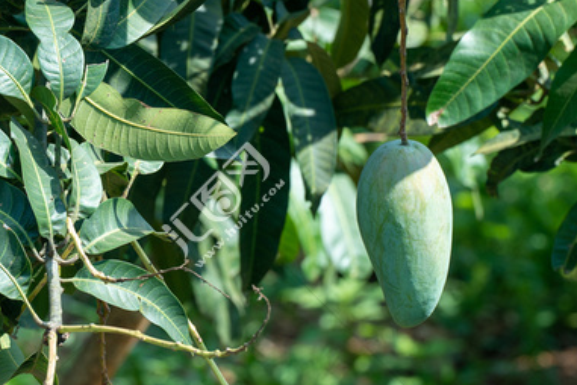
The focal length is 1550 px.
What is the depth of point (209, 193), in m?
1.22
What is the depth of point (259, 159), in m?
1.23
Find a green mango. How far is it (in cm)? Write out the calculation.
Pixel: (406, 228)
Edge pixels: (397, 141), (415, 325)
Span in the image = √((415 - 397)² + (325 - 141)²) = 185 px
Actual span ≈ 11.6 cm
Distance from the camera = focal length · actual span / span in the image = 1550 · 11.6 / 185 = 97.2 cm
